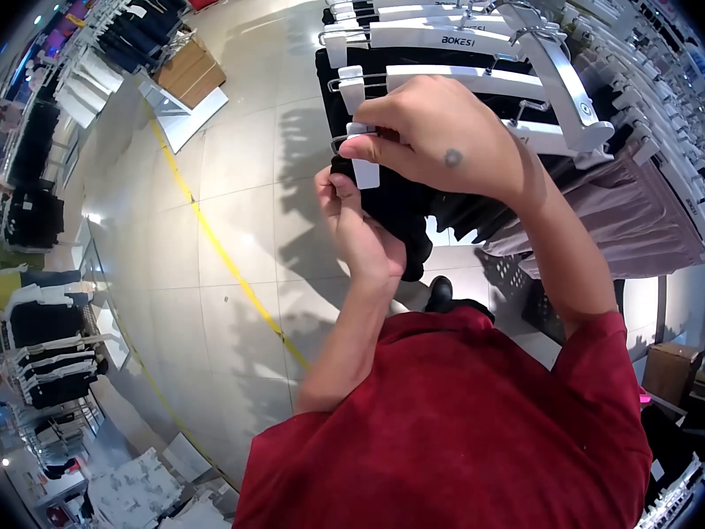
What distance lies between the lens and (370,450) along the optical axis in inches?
8.44

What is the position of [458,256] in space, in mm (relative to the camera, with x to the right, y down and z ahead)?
(574, -46, 1386)

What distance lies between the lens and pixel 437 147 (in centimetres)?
14.6

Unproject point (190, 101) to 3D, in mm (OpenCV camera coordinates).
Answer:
(-1282, -1302, 1563)

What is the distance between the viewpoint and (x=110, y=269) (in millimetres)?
1933

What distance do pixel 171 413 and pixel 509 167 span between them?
8.388 ft

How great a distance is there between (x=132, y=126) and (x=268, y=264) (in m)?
2.308

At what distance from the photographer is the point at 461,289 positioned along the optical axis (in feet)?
4.605

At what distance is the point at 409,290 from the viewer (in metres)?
1.413

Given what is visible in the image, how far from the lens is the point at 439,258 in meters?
1.421

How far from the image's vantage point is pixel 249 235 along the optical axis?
1.600 m

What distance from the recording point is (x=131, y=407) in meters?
1.601

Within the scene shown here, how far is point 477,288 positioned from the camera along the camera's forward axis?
136.9 cm

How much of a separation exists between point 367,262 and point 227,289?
1.609 meters

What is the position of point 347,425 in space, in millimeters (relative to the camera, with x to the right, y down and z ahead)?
(-5, 177, 259)

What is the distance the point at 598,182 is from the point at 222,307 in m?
1.879
